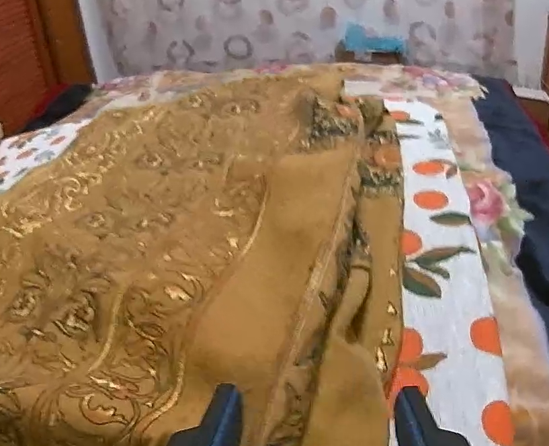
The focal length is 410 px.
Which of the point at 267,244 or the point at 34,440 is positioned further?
the point at 267,244

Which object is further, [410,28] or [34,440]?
[410,28]

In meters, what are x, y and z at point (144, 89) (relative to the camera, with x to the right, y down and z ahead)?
(-0.464, -0.485, 1.382)

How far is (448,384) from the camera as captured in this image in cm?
14.1

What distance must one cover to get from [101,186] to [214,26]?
2057mm

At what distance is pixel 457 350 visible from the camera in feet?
0.501

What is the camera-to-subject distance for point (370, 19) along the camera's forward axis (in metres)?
1.852

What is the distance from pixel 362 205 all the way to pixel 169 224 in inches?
4.21

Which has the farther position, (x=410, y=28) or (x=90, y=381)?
(x=410, y=28)

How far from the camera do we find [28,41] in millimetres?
1158

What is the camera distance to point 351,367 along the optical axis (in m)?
0.129

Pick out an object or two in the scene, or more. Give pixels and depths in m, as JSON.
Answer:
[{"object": "cloth", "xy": [93, 281], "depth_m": 0.169}]

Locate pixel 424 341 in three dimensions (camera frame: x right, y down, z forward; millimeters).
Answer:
(62, 48, 159)

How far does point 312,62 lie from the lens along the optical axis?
204.7cm

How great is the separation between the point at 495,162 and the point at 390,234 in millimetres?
709

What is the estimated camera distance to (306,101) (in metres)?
0.293

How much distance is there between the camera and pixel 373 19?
1848 mm

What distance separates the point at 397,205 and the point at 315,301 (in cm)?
11.7
